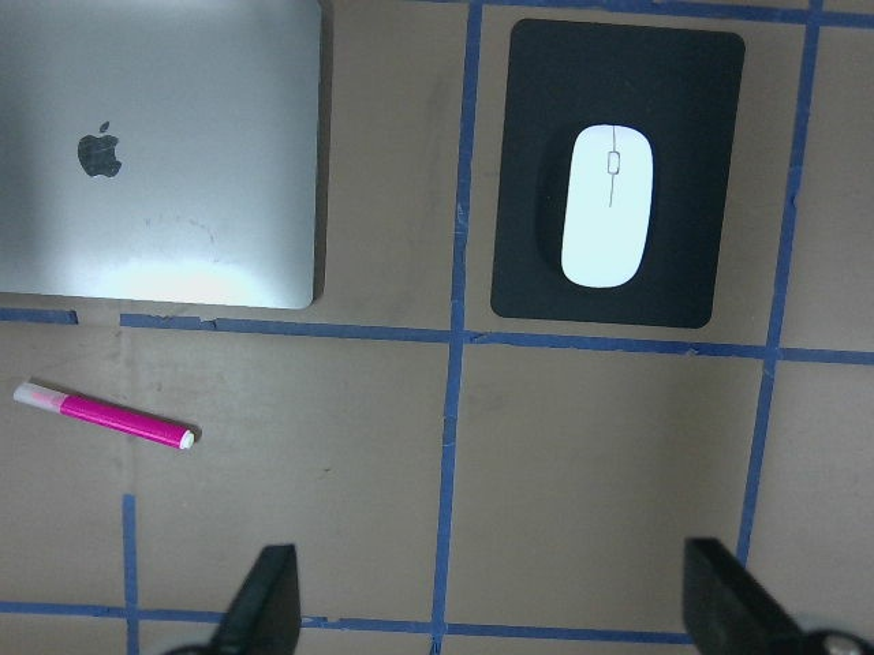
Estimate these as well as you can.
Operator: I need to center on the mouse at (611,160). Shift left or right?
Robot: Right, judging by the image.
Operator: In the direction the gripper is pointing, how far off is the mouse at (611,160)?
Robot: Approx. 29.3 centimetres.
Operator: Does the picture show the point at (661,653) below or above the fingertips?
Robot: In the picture, the point at (661,653) is below the fingertips.
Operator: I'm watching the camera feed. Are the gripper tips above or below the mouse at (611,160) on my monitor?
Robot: The gripper tips appear below the mouse at (611,160) in the 2D image.
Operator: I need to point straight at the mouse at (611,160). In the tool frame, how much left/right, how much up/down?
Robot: The gripper should go 10.5 centimetres right and 14.1 centimetres up.
